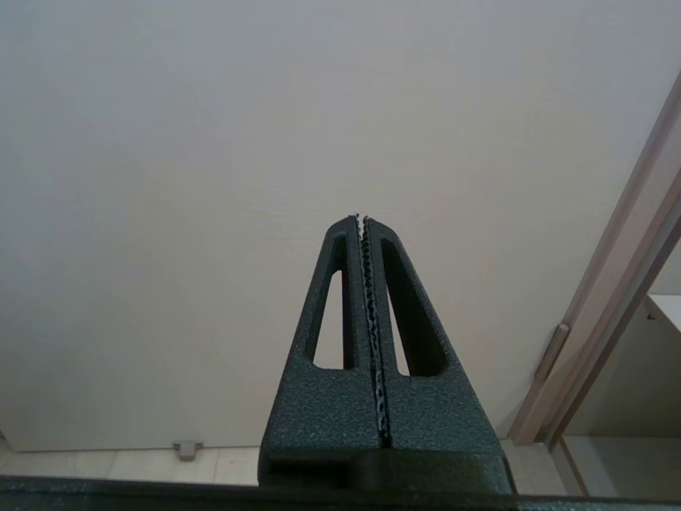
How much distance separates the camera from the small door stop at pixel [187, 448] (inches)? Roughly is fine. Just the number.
32
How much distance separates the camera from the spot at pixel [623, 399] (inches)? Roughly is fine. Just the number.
31
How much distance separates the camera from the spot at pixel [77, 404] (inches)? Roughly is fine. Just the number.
29
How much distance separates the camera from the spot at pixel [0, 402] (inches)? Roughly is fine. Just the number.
29
